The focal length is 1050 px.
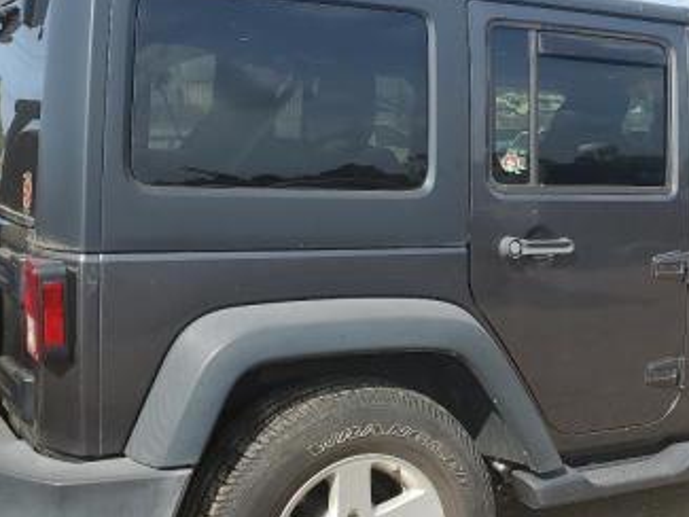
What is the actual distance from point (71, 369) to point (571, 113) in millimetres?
1706

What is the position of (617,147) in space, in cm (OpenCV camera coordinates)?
(90, -37, 340)

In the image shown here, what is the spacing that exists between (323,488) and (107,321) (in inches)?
29.8

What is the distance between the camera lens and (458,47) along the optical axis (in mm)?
3147

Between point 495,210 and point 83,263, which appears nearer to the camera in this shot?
point 83,263

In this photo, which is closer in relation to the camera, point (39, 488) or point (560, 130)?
point (39, 488)

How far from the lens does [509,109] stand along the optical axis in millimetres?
3227

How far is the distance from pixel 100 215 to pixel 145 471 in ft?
2.13

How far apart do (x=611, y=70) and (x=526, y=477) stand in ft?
4.44

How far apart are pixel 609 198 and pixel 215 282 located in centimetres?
133

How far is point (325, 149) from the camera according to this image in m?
2.96

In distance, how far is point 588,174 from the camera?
10.9 ft

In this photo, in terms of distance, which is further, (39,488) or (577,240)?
(577,240)

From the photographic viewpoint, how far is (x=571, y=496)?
3225 millimetres

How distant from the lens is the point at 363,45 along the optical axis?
9.93ft

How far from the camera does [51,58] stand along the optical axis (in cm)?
279

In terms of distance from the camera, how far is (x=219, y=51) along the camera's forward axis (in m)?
2.85

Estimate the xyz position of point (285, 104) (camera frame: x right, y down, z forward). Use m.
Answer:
(-0.16, -0.41, 2.92)

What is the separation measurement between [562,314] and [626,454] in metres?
0.64

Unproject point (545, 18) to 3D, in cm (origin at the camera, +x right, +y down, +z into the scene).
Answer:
(63, -76, 330)

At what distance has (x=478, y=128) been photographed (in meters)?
3.15
